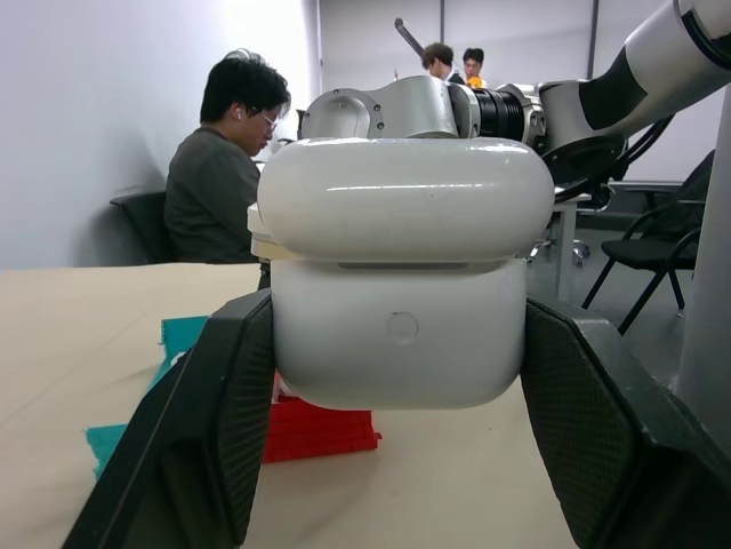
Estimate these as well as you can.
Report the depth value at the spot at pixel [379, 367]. It's roughly 86 mm from the lens.
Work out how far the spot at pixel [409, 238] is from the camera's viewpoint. 78 mm or so.
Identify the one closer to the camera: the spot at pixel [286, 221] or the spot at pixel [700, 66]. The spot at pixel [286, 221] is in front.
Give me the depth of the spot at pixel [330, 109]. It's 278 mm away.
